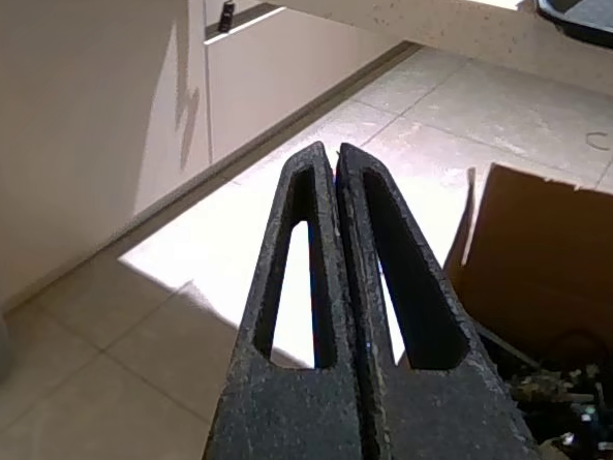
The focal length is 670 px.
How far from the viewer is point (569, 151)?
6.281 ft

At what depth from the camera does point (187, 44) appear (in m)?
1.366

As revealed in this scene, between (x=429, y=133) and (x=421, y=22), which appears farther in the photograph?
(x=429, y=133)

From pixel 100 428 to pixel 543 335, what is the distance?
2.548ft

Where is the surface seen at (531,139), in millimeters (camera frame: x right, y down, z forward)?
(650, -264, 1958)

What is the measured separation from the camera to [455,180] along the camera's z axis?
1.773 meters

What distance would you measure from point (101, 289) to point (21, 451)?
1.223ft

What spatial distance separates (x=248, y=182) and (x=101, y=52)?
60.9 centimetres

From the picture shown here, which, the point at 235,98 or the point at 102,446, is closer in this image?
the point at 102,446

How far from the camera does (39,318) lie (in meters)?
1.321

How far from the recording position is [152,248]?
4.919 feet

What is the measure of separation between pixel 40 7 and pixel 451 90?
143.6 centimetres

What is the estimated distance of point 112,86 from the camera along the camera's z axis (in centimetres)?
124.4

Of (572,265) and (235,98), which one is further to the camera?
(235,98)

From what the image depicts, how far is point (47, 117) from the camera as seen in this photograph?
3.776 ft

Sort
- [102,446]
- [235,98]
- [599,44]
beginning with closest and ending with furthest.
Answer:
[599,44] < [102,446] < [235,98]

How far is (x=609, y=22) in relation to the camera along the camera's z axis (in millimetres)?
418

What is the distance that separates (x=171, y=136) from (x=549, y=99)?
4.245 feet

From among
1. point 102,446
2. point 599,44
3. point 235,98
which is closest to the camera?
point 599,44

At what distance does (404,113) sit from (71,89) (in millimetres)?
1138

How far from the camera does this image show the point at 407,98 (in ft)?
6.953

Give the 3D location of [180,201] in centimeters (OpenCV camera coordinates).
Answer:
(-30.7, -7.2, 164.2)

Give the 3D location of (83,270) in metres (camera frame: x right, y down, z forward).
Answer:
(-0.475, 0.086, 1.430)
